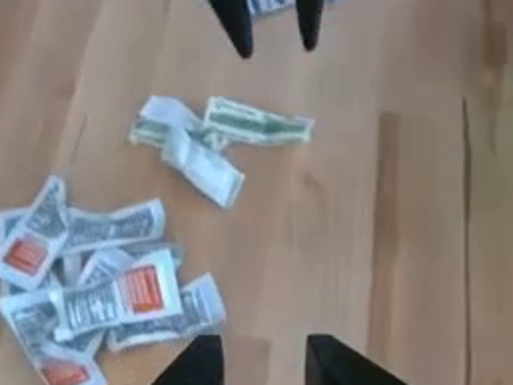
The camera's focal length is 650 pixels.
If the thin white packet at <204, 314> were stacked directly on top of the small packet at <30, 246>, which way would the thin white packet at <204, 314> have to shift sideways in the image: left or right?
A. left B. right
A

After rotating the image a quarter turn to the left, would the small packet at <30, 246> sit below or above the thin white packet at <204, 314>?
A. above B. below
B

